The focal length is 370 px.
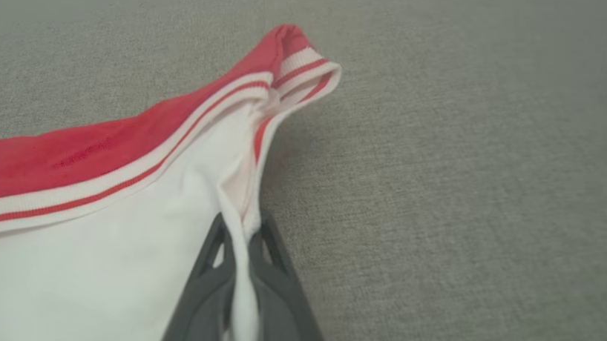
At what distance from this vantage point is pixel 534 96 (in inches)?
6.87

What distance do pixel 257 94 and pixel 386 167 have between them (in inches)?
2.46

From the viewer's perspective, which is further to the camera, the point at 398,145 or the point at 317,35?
the point at 317,35

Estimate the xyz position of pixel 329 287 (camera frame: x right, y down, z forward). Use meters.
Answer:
(0.008, 0.038, 0.120)

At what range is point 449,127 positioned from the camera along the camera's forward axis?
0.164 meters

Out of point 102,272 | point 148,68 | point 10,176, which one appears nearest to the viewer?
point 102,272

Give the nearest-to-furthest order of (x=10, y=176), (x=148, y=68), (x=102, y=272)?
(x=102, y=272)
(x=10, y=176)
(x=148, y=68)

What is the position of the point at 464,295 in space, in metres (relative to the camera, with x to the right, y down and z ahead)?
(0.048, 0.038, 0.118)

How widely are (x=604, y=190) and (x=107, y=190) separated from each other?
0.175 m

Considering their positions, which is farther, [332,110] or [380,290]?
[332,110]

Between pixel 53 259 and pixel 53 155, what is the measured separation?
0.173 feet

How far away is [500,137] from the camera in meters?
0.160

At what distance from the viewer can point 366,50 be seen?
0.201 m

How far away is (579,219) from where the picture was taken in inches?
5.25

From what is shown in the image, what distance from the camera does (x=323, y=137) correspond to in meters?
0.161

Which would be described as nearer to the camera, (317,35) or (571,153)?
(571,153)

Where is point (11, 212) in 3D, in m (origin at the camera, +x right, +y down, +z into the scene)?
(-0.109, 0.015, 0.120)

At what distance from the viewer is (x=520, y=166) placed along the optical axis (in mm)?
150

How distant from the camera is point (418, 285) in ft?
0.397

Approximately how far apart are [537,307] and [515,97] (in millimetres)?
95

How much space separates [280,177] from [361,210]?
3.4 cm

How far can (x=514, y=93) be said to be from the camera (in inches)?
6.95

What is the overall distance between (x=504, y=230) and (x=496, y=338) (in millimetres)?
37
